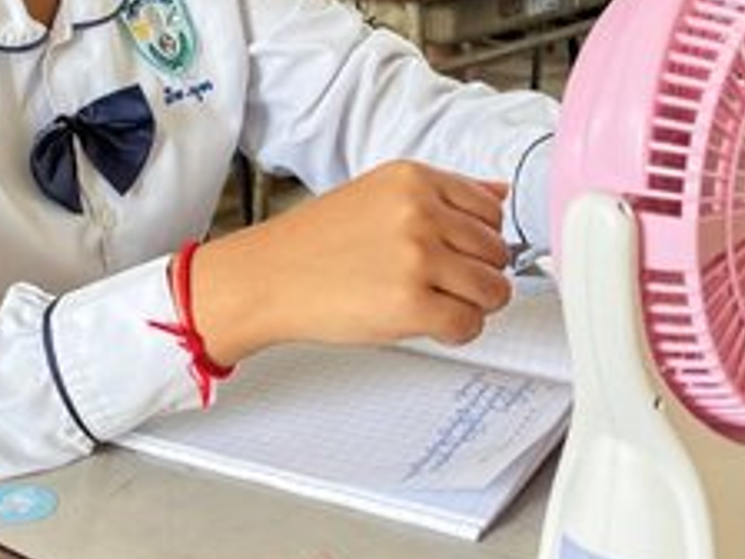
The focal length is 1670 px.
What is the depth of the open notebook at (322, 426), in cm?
87.0
